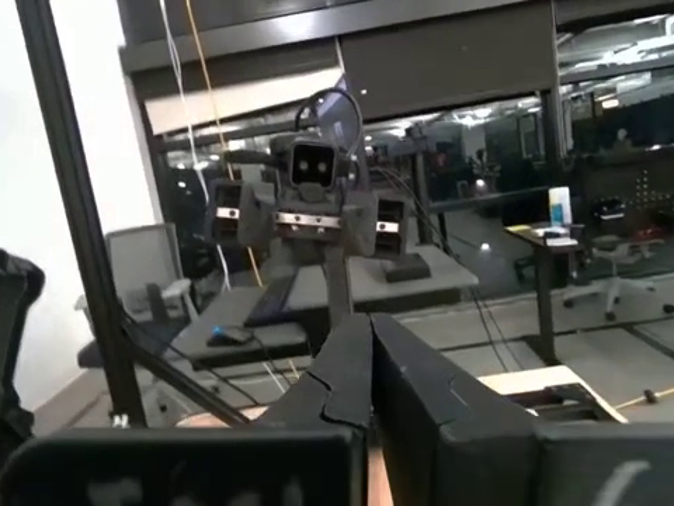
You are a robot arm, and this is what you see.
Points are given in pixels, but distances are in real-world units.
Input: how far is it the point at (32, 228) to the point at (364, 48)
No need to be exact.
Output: about 2.6 meters
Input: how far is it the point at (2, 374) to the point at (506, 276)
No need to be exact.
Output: about 3.6 meters
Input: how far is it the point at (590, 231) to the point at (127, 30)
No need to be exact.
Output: about 3.4 meters
